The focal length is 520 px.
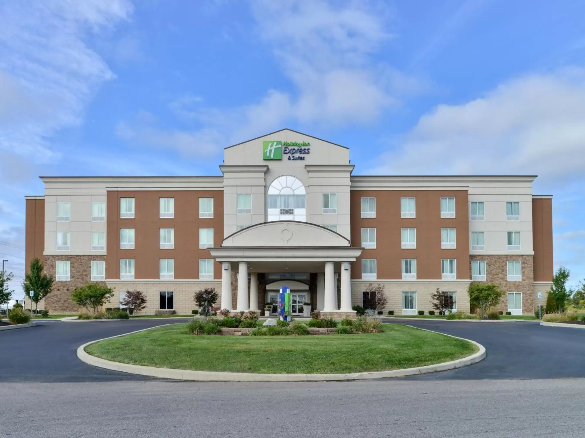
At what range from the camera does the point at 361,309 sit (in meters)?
43.1

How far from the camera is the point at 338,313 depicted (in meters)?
34.0

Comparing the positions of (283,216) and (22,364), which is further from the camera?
(283,216)

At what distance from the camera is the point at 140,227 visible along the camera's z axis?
49.7 m

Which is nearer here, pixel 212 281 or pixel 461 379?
pixel 461 379

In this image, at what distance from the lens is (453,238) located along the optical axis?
1907 inches

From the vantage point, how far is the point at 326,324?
2245 cm

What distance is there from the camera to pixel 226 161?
4777cm

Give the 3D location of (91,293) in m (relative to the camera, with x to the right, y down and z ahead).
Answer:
(-16.33, 6.05, 42.61)

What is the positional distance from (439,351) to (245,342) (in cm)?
620

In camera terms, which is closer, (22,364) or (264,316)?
(22,364)

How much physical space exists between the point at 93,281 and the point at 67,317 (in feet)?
23.5

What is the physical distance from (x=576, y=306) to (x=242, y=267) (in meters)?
42.6

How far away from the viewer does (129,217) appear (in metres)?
49.7

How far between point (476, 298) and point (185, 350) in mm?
35979

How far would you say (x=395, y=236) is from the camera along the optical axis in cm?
4845

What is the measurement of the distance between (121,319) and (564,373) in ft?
113

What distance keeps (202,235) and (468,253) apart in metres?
24.8

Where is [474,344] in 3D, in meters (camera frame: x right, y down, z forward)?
(6.47, 4.48, 18.55)

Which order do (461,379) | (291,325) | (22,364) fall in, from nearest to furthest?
(461,379), (22,364), (291,325)

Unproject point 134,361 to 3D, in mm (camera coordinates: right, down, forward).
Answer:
(-4354, 3924, 14446)

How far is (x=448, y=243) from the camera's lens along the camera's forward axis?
48355mm

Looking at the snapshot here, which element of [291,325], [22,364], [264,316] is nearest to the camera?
[22,364]
